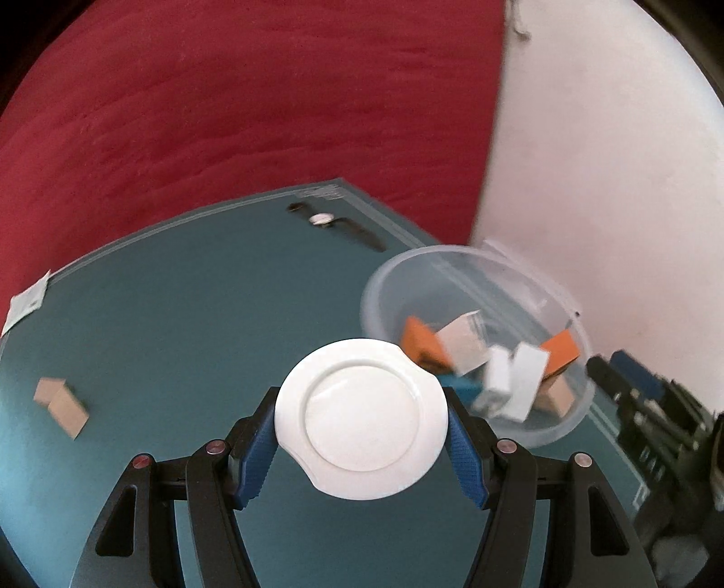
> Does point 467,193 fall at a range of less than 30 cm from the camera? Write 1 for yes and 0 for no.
0
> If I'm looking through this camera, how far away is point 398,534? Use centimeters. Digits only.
13.2
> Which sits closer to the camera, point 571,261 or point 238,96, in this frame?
point 238,96
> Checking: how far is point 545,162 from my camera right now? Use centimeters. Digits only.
56.7
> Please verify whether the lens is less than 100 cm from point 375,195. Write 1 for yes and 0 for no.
1
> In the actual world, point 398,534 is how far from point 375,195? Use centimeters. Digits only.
62.8
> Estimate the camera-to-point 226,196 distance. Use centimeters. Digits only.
43.5
